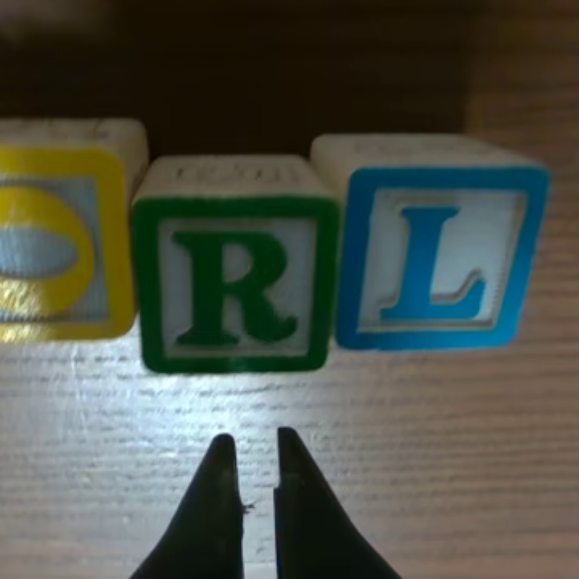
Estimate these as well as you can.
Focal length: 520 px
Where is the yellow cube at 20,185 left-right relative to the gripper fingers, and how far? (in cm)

Left: 3.0cm

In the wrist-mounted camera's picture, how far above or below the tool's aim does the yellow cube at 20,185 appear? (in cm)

Up: 5.4cm

